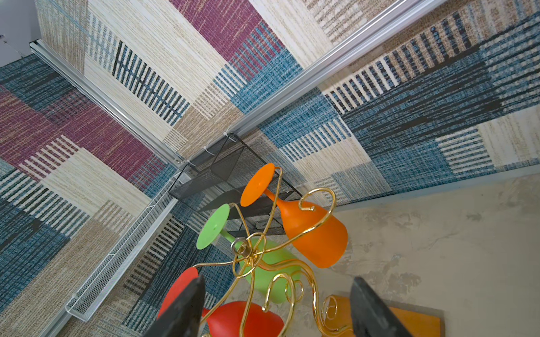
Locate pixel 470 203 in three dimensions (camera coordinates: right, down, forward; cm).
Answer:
(40.0, 6.5, 44.3)

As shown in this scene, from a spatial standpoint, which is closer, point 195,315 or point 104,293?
point 195,315

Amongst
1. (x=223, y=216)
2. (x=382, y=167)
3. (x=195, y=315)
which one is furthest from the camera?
(x=382, y=167)

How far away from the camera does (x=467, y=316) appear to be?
13.76 inches

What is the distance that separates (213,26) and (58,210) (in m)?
0.653

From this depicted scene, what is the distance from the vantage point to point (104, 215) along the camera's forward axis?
0.738m

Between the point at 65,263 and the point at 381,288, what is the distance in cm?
81.4

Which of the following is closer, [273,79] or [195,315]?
[195,315]

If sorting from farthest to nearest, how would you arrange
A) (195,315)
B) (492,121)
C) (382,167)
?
(382,167) > (492,121) > (195,315)

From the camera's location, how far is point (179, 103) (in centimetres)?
67.7

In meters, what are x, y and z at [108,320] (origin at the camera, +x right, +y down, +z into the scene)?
(-0.463, 0.410, 0.683)

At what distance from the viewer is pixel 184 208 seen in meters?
0.904

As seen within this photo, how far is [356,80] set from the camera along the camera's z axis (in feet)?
1.477

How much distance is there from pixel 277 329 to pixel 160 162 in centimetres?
73.5

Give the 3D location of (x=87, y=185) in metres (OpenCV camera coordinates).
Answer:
(-0.563, 0.048, 0.728)

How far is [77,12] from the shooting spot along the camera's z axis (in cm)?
56.8

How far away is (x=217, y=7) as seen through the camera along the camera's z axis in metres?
0.436

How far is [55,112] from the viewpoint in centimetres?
72.0

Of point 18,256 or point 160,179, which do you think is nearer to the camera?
point 18,256

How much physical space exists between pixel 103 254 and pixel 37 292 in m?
0.149

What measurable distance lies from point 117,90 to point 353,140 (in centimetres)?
74.1

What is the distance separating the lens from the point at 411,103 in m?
0.441

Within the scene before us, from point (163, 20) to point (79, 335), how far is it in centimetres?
78.6
